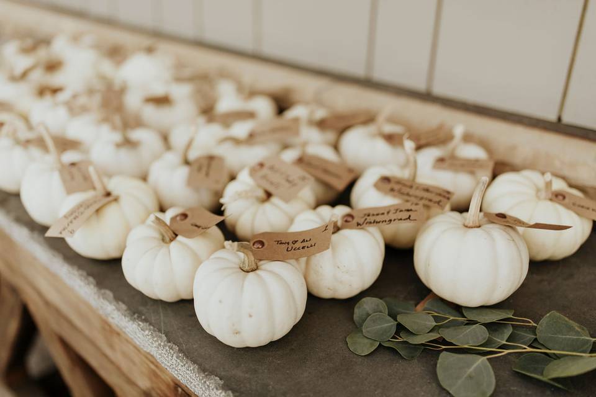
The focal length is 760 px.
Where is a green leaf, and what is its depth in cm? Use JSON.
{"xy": [534, 366], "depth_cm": 48.4}
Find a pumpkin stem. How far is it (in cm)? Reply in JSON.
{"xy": [476, 204], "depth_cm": 53.5}
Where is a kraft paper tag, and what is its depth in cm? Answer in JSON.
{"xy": [521, 223], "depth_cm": 53.1}
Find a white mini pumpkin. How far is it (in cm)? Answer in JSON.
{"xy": [470, 256], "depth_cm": 52.5}
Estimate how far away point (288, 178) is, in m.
0.618
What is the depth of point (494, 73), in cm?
69.3
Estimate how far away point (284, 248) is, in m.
0.527
